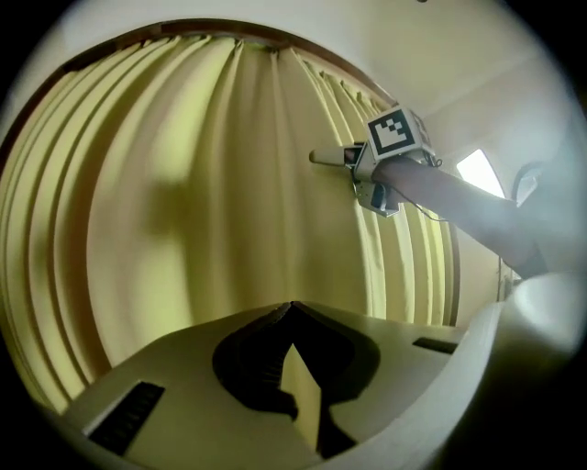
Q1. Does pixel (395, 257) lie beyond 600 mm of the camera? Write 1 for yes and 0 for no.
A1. 0

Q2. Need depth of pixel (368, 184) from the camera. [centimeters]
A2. 19.8 cm

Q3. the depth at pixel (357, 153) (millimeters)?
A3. 186 mm

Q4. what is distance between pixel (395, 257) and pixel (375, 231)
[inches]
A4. 6.6 in

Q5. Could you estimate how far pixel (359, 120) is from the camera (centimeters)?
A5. 50.3 cm

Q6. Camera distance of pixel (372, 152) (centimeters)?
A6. 15.9 cm

